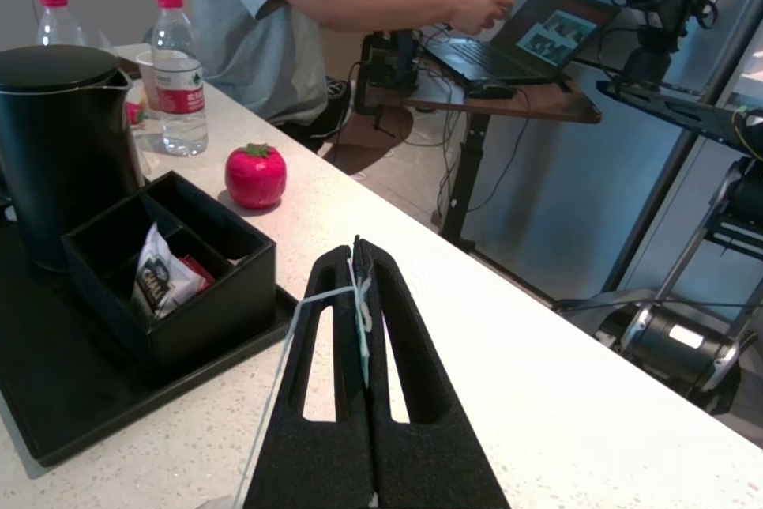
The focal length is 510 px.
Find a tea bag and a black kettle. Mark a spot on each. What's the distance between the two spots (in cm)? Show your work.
Tea bag: pixel (167, 283), depth ≈ 39.3 cm
Black kettle: pixel (51, 87), depth ≈ 40.9 cm
Offset across the image ≈ 18.7 cm
Depth offset = 40.9 − 39.3 = 1.6 cm
Straight-line distance = √(offset across the image² + depth offset²) = √(18.7² + 1.6²) = 18.8 cm
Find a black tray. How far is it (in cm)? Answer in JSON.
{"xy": [79, 390], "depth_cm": 39.6}
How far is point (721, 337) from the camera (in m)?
0.945
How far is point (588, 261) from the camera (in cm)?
154.0
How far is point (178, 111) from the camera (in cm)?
69.5
